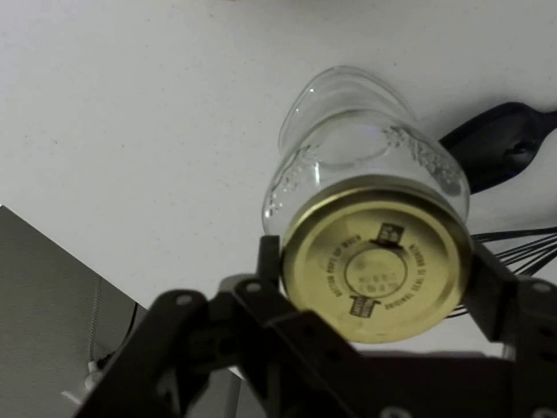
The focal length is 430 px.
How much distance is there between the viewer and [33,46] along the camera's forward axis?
293mm

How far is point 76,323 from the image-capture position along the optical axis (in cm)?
78.8

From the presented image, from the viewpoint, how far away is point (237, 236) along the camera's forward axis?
35.1 centimetres

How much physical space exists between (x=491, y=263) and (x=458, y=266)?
0.41 inches

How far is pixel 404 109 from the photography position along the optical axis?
0.930 feet

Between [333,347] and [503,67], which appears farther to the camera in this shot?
[503,67]

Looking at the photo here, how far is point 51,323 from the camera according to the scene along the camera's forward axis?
2.479ft

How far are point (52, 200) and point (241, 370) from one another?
291 millimetres

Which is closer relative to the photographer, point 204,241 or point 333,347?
point 333,347

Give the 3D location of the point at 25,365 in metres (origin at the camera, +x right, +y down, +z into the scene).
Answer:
(-0.404, 0.250, 0.695)

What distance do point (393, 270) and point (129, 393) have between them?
0.303 ft

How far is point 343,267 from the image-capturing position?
14.4 cm

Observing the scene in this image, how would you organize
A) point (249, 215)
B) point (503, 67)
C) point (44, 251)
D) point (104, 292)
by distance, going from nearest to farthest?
point (503, 67)
point (249, 215)
point (44, 251)
point (104, 292)

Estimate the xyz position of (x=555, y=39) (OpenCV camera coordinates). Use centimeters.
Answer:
(17.3, -10.6, 26.0)

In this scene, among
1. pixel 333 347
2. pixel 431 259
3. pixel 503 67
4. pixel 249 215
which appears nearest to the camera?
pixel 333 347

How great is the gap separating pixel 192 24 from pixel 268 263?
0.661ft

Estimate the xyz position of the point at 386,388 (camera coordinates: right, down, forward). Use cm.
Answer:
(1.9, 3.2, 7.4)

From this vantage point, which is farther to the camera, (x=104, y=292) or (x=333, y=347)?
(x=104, y=292)

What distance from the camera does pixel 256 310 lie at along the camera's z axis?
0.358ft

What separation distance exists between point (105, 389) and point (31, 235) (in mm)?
831

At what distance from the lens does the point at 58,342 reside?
2.461 feet

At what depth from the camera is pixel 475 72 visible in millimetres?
273

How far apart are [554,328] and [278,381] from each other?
2.53 inches
